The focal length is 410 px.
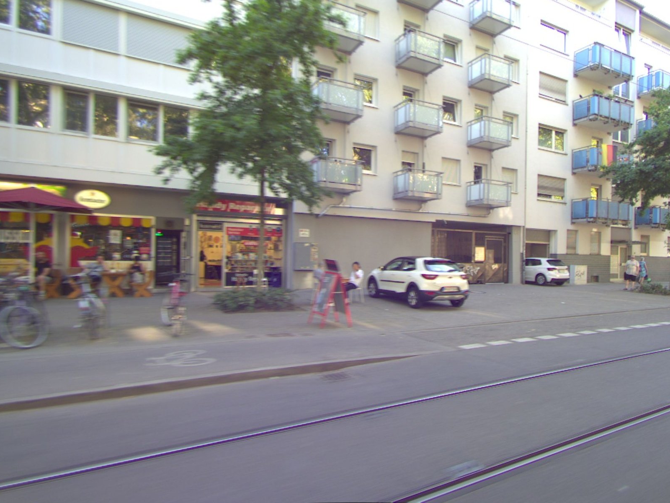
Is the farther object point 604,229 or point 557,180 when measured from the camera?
point 604,229

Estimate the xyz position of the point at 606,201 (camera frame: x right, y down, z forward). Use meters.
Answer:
(15.47, -2.74, 22.57)

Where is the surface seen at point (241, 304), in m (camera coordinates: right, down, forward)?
(-2.36, 1.29, 10.72)

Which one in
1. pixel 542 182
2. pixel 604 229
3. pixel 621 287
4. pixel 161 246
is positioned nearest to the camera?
pixel 161 246

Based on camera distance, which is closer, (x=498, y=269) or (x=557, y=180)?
(x=498, y=269)

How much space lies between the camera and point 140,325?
8095 millimetres

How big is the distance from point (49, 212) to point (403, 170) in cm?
1251

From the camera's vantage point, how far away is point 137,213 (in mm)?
14852

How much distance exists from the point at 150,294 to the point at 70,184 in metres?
4.61

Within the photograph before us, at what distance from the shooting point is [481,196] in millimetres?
20323

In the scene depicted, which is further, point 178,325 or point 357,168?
point 357,168

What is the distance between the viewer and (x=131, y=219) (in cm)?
1481

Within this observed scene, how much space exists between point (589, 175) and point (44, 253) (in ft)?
88.9

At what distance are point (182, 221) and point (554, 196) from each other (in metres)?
19.7

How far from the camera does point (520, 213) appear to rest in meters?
21.2

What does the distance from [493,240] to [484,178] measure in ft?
14.1

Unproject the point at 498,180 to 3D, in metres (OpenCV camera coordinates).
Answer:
(8.34, -3.49, 20.51)

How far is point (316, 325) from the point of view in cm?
847

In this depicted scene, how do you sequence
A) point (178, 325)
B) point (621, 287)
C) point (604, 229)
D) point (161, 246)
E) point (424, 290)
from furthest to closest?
point (604, 229)
point (621, 287)
point (161, 246)
point (424, 290)
point (178, 325)

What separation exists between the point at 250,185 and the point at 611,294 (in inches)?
602

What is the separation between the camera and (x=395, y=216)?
59.2ft

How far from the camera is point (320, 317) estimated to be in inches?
377

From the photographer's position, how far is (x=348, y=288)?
41.7 feet
